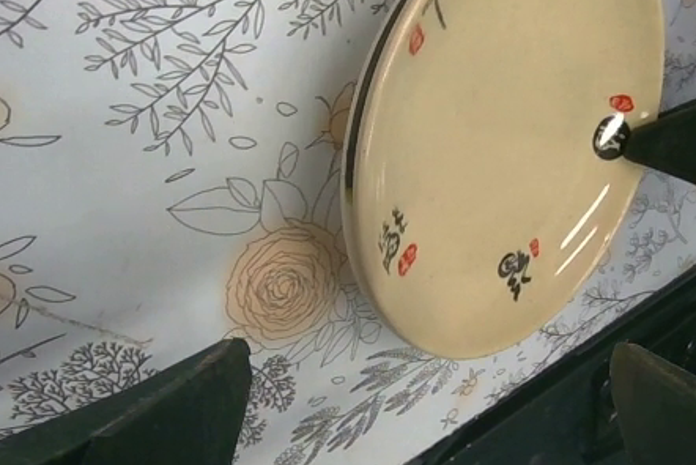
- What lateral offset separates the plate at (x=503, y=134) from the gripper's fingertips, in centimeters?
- 2.5 centimeters to the right
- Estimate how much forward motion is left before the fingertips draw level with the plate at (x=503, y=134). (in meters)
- 0.099 meters
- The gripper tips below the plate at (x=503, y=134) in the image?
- yes
